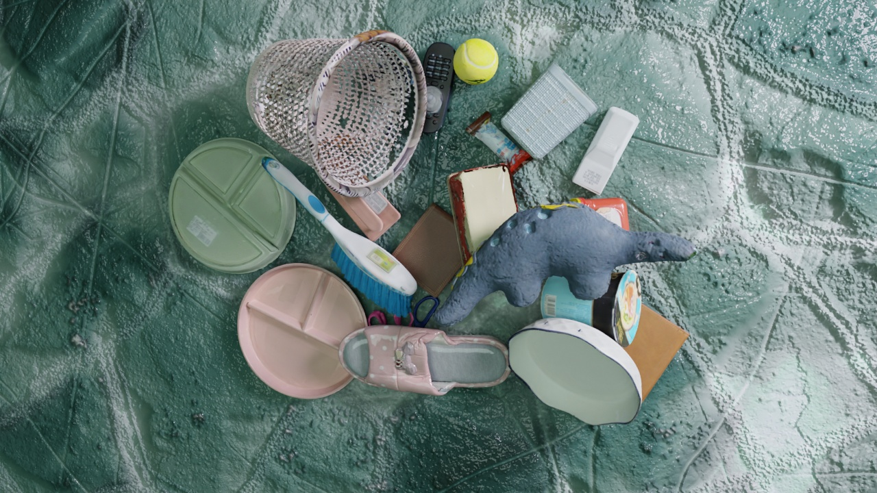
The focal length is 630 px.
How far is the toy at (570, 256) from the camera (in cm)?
84.3
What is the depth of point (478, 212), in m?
0.891
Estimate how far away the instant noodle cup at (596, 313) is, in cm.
91.1
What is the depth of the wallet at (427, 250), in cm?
98.8
